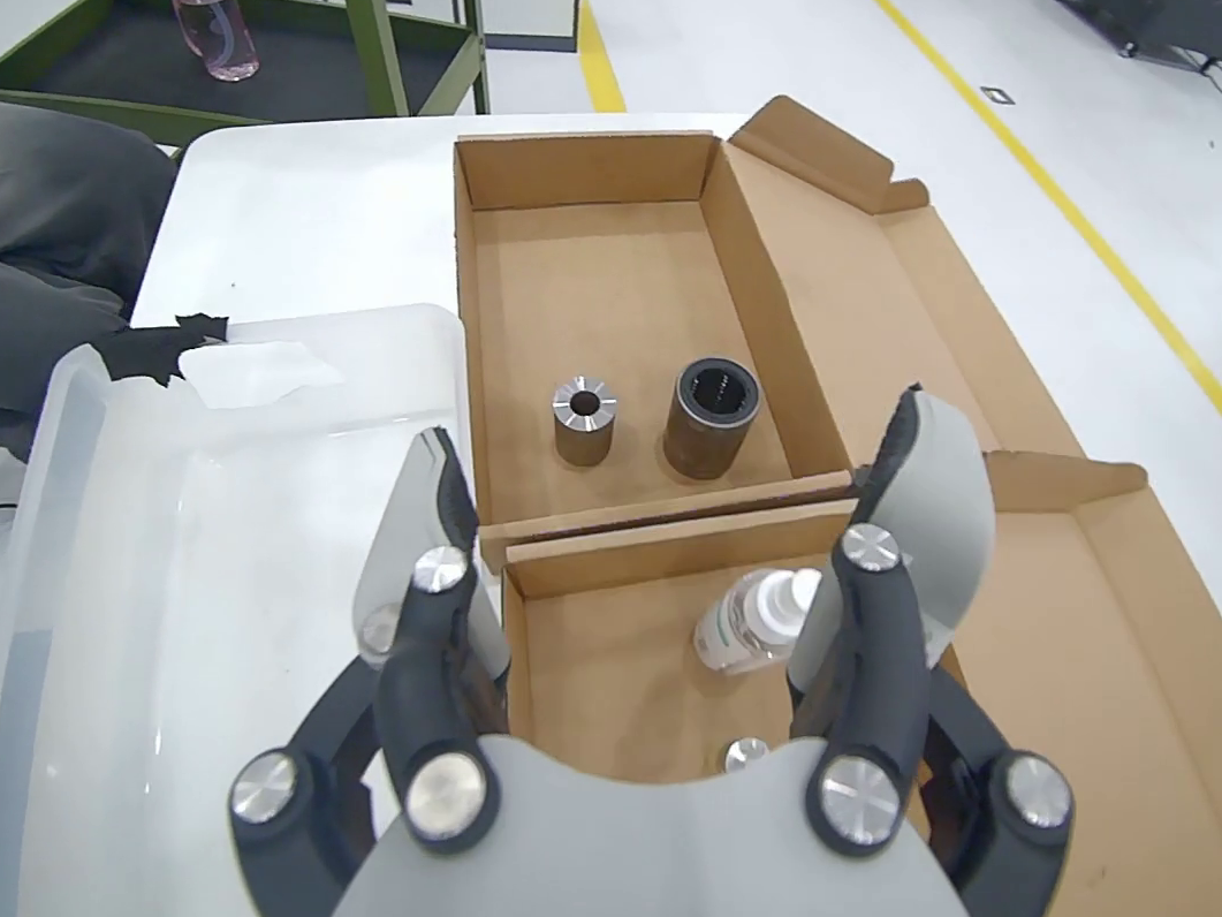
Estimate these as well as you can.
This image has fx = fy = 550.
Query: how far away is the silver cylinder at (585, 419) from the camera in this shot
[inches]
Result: Approx. 12.9 in
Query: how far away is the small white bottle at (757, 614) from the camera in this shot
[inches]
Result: Approx. 8.8 in
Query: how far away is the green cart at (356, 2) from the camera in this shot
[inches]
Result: Approx. 21.9 in
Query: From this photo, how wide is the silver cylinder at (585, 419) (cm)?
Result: Approx. 3.5 cm
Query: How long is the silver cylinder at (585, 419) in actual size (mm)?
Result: Approx. 59 mm
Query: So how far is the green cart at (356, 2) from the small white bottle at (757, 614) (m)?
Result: Approx. 0.726 m
